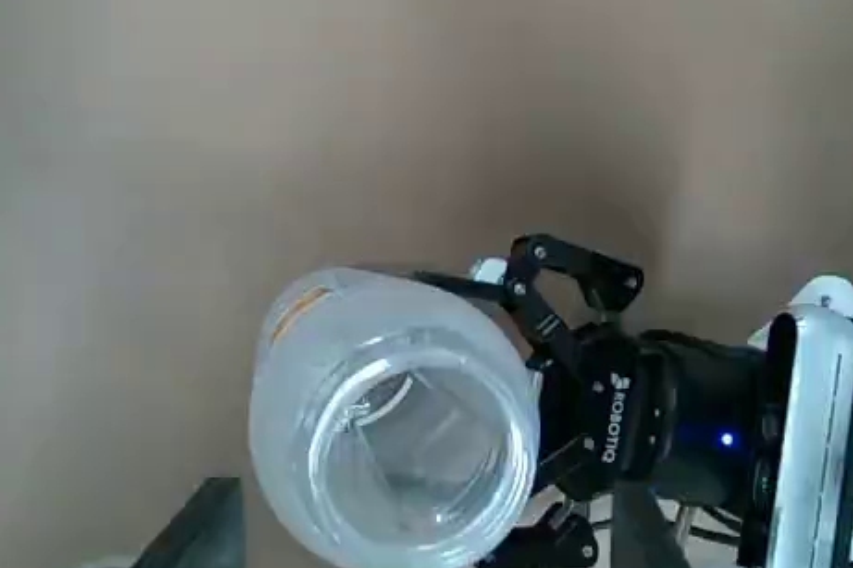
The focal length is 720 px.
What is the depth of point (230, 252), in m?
0.392
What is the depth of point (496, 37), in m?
0.433
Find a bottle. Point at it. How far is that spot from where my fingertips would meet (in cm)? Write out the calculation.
Where the fingertips would meet: at (431, 498), depth ≈ 15.6 cm
Bottle: at (395, 422), depth ≈ 25.3 cm
Forward = object depth − fingertip depth = 25.3 − 15.6 = 9.7 cm
Right of the fingertips ≈ -1.8 cm
Down from the fingertips ≈ 0.5 cm
Distance = √(forward² + right² + down²) = √(9.7² + (-1.8)² + 0.5²) = 9.9 cm
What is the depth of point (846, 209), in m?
0.507
